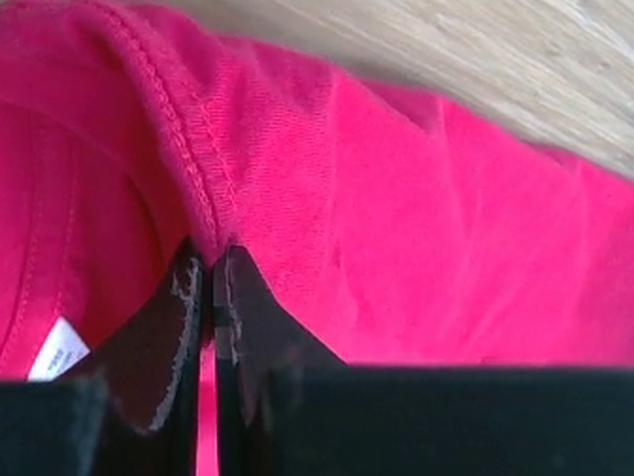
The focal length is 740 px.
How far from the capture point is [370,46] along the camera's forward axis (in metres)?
0.224

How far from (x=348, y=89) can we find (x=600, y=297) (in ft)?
0.691

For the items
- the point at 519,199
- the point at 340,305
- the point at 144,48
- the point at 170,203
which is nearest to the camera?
the point at 144,48

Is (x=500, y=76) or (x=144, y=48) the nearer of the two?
(x=144, y=48)

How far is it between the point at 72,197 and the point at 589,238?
24.3 cm

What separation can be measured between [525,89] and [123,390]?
0.237 meters

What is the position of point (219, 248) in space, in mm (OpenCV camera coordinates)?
(-20, 2, 149)

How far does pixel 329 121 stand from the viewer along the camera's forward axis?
0.187 meters

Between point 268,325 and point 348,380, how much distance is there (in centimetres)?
6.6

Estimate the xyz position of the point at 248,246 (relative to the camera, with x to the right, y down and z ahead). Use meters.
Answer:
(-0.016, 0.002, 0.175)

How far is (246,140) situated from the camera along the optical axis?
0.167 m

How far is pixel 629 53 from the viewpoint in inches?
12.48

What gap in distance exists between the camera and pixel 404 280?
261 mm

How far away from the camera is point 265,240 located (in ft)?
0.583

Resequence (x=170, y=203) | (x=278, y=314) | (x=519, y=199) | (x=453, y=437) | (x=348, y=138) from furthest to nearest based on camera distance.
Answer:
(x=519, y=199), (x=348, y=138), (x=170, y=203), (x=278, y=314), (x=453, y=437)

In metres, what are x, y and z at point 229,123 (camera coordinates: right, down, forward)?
(-0.020, -0.025, 0.163)

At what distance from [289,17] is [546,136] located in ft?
0.462

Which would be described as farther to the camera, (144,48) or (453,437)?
(144,48)

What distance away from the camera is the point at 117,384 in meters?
0.079

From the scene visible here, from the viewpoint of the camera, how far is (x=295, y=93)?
0.595ft

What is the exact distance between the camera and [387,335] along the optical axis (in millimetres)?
269

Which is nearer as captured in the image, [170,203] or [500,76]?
[170,203]

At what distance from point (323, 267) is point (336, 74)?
0.053 meters
